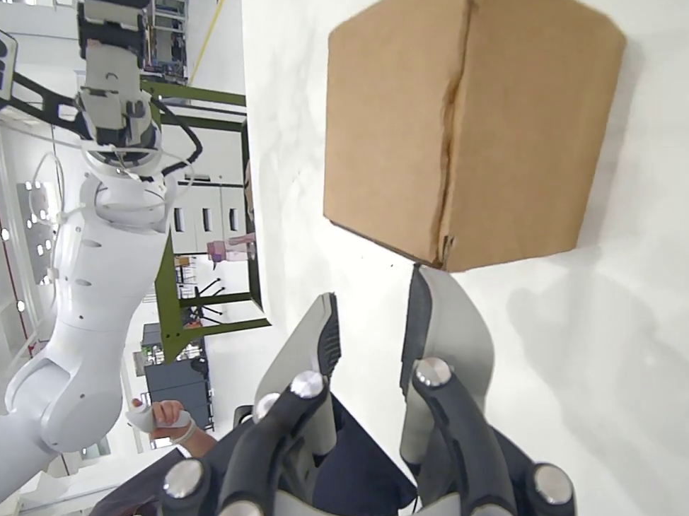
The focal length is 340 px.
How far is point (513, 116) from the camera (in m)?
0.099
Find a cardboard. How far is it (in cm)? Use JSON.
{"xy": [471, 90], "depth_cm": 8.9}
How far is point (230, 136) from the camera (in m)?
1.041
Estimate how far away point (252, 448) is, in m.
0.069
